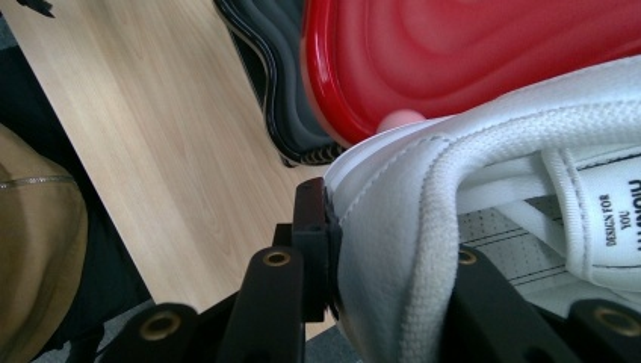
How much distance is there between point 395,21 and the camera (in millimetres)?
193

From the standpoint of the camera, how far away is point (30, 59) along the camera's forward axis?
41.3 cm

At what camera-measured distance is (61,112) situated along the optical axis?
423 mm

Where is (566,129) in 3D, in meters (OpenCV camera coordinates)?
(0.059, -0.012, 0.078)

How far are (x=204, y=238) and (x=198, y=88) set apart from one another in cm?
21.5

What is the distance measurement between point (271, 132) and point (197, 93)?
149 mm

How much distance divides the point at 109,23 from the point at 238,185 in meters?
0.274

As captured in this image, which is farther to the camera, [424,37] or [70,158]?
[70,158]

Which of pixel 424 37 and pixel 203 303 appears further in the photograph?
pixel 203 303

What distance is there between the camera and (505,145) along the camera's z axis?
80 millimetres

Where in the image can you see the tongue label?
(616, 210)

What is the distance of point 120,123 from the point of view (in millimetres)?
441

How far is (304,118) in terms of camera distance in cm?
40.5

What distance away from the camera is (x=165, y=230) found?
18.20 inches

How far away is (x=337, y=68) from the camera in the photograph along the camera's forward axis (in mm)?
188

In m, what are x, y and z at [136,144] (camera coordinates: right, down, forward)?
(-0.250, -0.050, 0.447)

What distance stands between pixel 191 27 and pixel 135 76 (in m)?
0.103

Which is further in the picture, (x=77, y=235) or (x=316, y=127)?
(x=77, y=235)
